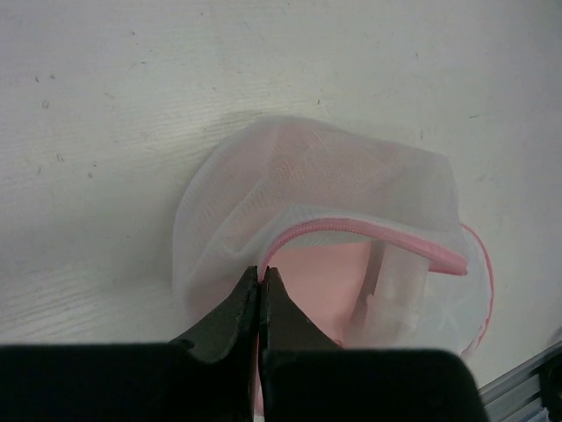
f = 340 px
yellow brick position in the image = yellow brick not found
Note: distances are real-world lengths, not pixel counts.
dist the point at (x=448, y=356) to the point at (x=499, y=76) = 0.368 meters
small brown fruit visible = false
